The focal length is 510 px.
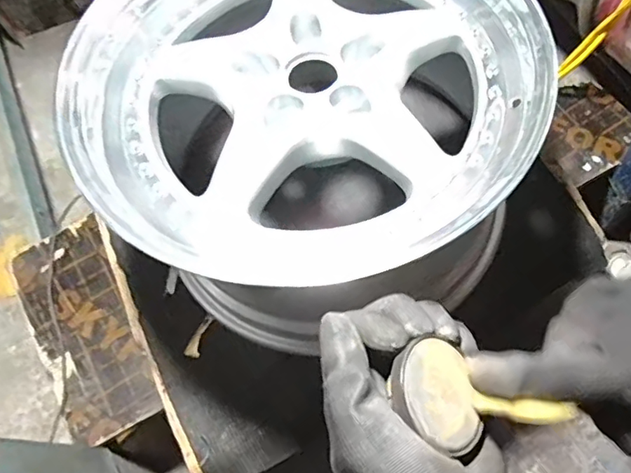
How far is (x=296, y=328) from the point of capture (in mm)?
648

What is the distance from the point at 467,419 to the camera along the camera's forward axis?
249mm

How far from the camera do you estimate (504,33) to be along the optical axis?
1.797ft

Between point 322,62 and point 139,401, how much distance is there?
0.48 m

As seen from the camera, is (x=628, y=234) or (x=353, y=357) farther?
(x=628, y=234)

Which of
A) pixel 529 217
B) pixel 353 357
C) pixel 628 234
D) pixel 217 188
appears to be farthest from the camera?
pixel 628 234

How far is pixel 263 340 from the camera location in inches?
26.47

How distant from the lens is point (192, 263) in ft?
1.49

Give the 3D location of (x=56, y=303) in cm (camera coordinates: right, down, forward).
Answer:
(-34.6, 9.0, 75.7)

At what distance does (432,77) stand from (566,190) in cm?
26.0

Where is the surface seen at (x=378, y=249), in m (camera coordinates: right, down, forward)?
(0.056, 0.012, 0.448)

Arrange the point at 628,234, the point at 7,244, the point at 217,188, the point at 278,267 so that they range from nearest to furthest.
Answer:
the point at 278,267, the point at 217,188, the point at 628,234, the point at 7,244

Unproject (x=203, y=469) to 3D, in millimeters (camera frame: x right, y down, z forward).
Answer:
(-130, 279, 641)

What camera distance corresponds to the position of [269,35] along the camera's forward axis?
59.4 cm

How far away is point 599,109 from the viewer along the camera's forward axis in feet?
2.50

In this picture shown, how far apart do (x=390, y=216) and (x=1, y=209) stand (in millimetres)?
927

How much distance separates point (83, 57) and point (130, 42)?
0.181ft

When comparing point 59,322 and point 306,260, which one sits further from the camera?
point 59,322

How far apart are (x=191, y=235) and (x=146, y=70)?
22.7 centimetres

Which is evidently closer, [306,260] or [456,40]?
[306,260]

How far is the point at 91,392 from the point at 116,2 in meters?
0.47

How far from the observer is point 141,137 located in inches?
22.50

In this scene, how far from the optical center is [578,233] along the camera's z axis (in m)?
0.68
